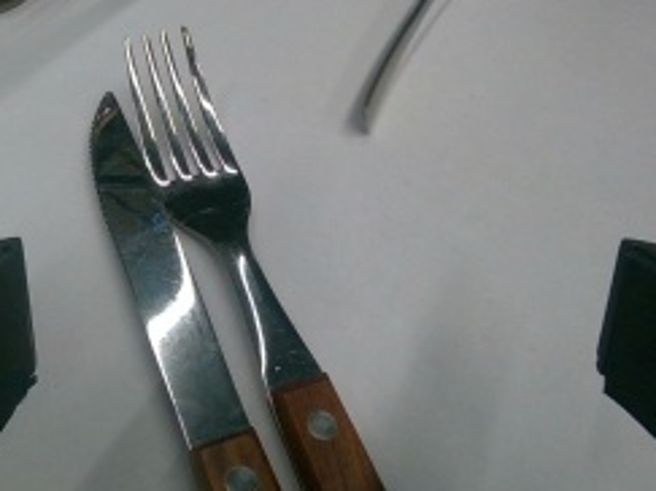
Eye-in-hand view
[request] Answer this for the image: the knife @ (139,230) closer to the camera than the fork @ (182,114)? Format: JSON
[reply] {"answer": true}
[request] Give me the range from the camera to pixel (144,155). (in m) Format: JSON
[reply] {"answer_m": 0.158}
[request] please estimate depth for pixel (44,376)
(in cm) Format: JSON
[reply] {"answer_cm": 12.2}
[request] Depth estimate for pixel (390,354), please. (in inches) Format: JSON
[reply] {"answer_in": 5.5}
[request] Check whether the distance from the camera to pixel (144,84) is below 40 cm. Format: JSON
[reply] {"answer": true}
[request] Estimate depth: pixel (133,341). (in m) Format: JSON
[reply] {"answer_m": 0.130}
